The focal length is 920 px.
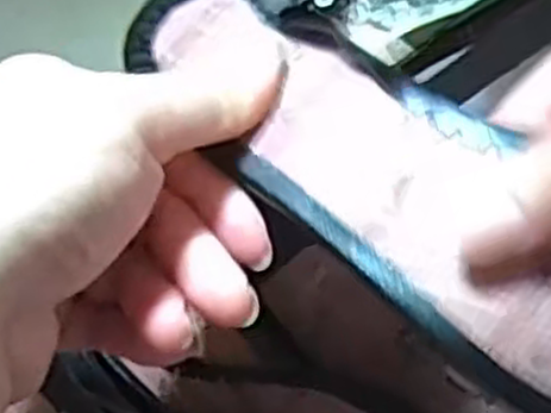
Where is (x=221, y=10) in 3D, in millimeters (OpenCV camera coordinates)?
(-14, -56, 281)

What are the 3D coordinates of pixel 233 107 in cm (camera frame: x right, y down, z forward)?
(-1.0, -2.6, 25.3)

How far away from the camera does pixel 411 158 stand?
241 mm

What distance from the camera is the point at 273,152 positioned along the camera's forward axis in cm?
25.8

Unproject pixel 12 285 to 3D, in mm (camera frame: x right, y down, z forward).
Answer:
(-52, 17, 200)

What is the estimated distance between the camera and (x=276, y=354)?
0.391 metres

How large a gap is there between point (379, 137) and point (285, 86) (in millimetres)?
33

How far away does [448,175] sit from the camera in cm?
23.4

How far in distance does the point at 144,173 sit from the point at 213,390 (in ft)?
0.531

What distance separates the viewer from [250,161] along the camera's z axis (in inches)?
10.20

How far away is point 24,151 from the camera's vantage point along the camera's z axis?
0.210 m

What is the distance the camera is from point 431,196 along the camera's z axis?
23.4 cm

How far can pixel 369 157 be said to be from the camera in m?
0.247

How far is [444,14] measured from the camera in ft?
0.911
